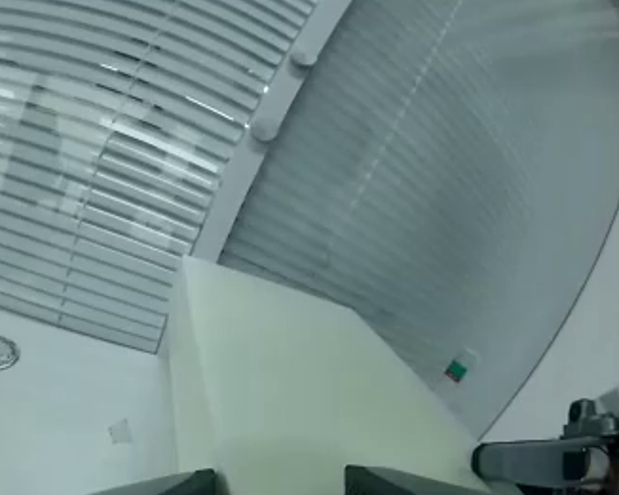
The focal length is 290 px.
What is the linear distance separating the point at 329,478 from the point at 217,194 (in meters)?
0.339

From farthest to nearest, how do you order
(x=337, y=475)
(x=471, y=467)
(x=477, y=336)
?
(x=477, y=336) → (x=471, y=467) → (x=337, y=475)

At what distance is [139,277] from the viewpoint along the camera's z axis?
0.355 meters

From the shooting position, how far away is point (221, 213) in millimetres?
364

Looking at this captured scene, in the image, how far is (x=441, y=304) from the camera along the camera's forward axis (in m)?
0.577

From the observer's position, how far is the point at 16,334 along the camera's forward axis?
0.783ft

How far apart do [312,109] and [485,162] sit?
1.179 feet

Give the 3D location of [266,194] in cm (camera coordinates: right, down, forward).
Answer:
(-5.8, -7.5, 40.7)

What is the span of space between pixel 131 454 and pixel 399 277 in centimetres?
48.8

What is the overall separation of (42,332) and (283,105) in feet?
1.383

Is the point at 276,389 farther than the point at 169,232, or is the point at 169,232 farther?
the point at 169,232

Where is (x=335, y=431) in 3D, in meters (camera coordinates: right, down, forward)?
(0.013, 0.082, 0.111)

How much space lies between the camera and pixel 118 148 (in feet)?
1.058

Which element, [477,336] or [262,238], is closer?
[262,238]

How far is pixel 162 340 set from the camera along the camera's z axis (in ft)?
1.227

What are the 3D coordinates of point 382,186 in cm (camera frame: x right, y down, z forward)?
(11.6, -9.9, 47.2)

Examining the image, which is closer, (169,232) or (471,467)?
(471,467)

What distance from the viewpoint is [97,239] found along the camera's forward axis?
327 mm

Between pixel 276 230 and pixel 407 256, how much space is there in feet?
0.806

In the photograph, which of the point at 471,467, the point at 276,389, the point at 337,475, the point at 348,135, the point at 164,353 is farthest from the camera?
the point at 348,135

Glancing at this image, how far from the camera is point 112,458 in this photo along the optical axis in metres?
0.172

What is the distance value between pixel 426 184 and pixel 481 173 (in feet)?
0.473

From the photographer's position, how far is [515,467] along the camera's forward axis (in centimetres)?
13.3
